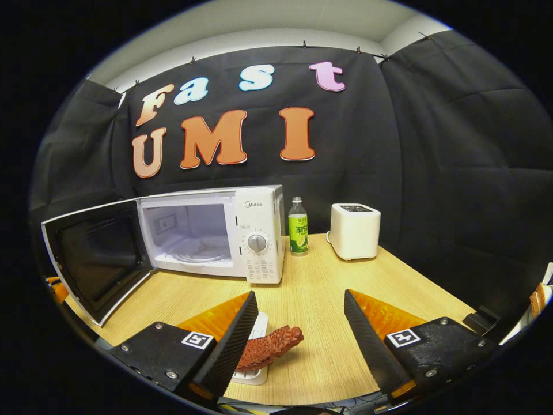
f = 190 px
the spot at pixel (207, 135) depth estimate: 30 inches
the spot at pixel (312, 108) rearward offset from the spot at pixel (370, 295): 16 inches
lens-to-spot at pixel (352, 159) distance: 29 inches
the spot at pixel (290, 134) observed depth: 29 inches
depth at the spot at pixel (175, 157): 31 inches
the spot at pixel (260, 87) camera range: 28 inches
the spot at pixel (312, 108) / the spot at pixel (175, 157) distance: 28 inches
